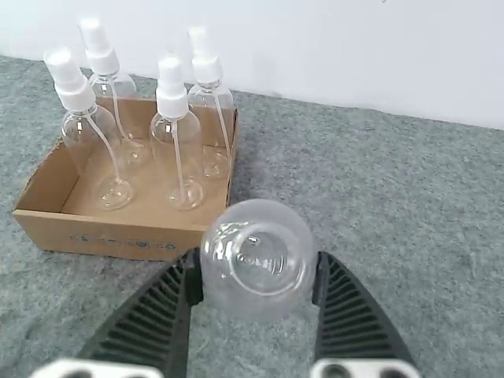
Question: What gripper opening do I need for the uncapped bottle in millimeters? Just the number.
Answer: 41

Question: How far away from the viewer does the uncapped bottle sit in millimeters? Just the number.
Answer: 126

